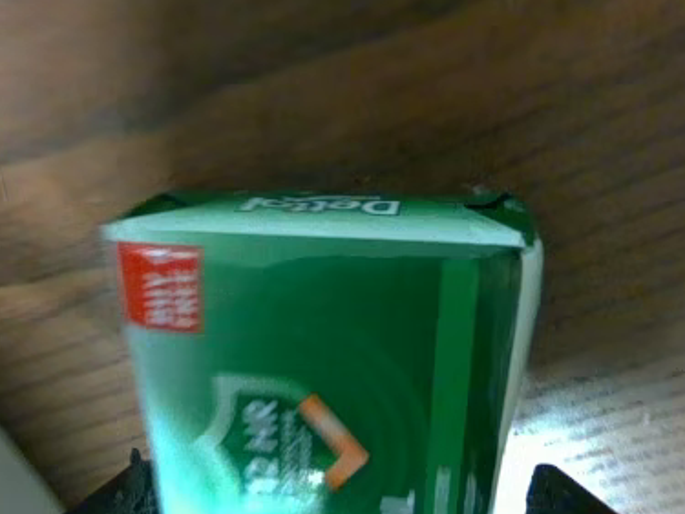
Estimate the distance between the fingertips and the carton near [313, 333]. In centimeters, please. Number only. 3.9
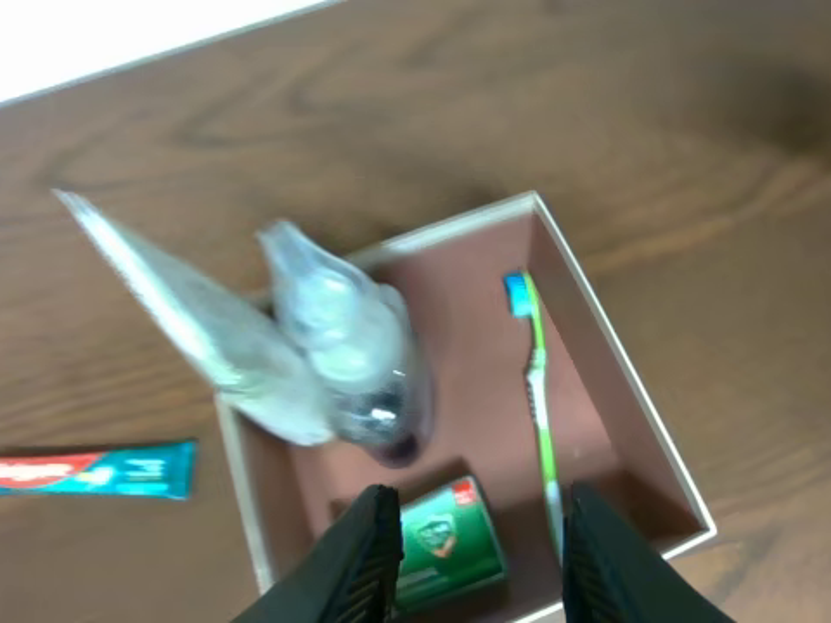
Estimate the distance between the fingertips and the green soap carton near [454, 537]. In centimeters, please. Number only. 22.0
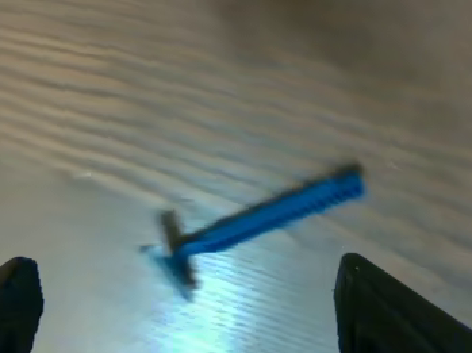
Estimate the distance between the fingertips and the blue razor near [261, 222]. In centimeters, please. Number only. 14.4
